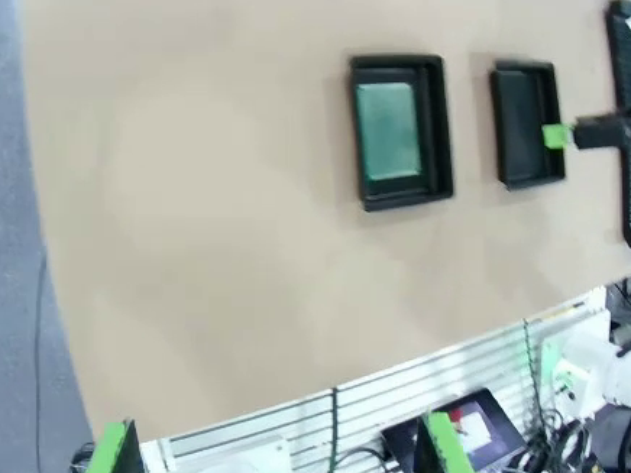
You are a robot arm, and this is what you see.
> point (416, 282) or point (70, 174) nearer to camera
Point (70, 174) is closest.
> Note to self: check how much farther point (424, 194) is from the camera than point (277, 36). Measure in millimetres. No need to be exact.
It's 93 millimeters deeper.
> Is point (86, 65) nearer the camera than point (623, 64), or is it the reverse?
Point (86, 65), it seems.
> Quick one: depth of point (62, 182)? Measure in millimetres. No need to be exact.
Depth: 498 millimeters.
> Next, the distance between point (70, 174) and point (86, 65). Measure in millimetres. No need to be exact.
About 117 millimeters, straight-line.
